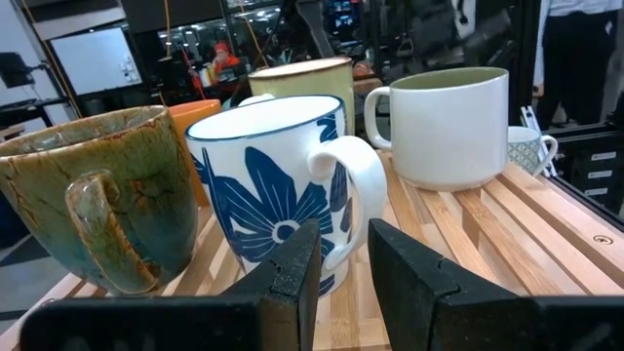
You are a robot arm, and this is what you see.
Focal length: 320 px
Operator: Toward which side of the picture must the green-patterned mug at (96,188) be pushed to come into line with the gripper?
a. right
b. left
Robot: a.
Operator: If the green-patterned mug at (96,188) were picked up and set down at the white handle at (347,150), which way would it have moved across the image: left or right?
a. left
b. right
Robot: b.
Operator: Should the gripper move to the right or to the left in order to line up with the blue-flowered mug at (267,146)?
a. left
b. right
Robot: a.
